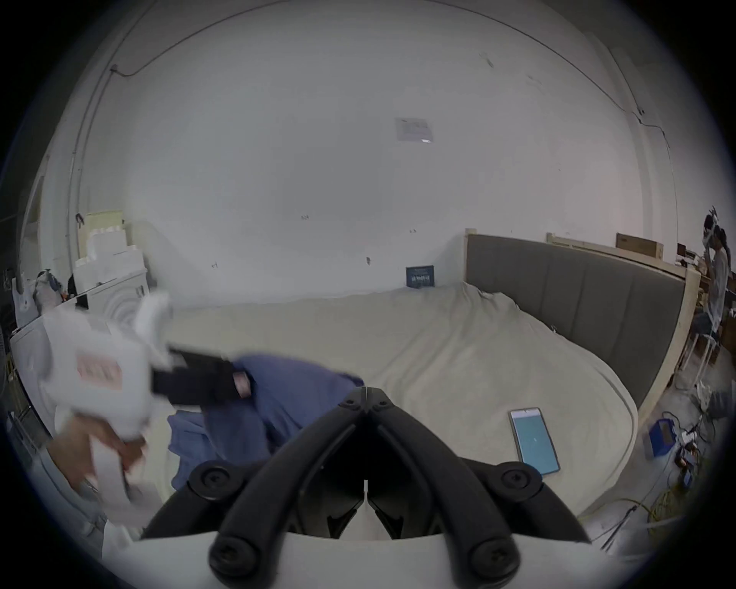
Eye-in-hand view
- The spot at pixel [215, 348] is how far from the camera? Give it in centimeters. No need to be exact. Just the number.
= 66
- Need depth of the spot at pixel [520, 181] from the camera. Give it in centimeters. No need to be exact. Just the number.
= 116
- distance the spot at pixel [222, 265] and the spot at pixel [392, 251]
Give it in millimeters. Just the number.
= 1062
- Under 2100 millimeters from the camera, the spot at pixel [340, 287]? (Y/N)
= Y.
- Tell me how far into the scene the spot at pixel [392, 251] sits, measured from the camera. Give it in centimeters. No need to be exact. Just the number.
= 124
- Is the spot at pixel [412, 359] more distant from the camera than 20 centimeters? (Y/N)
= Y.
